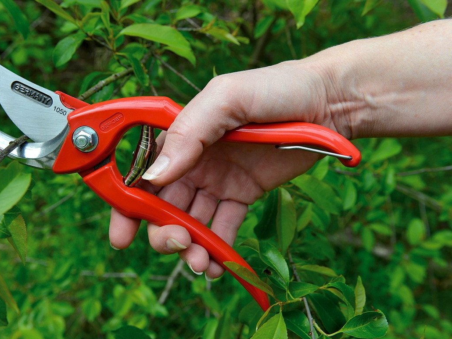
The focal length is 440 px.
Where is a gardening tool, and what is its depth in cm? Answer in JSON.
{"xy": [98, 142], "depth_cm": 23.7}
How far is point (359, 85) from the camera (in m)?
0.26
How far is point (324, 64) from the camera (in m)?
0.25
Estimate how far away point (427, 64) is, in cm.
25.4
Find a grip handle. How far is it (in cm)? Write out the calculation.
Pixel: (165, 216)
Edges: (91, 172), (268, 298)
Span in pixels = √((268 - 91)² + (298 - 172)²) = 217 px
True span ≈ 12.0 cm
Distance = focal length × true span / span in pixels = 440 × 12.0 / 217 = 24.3 cm
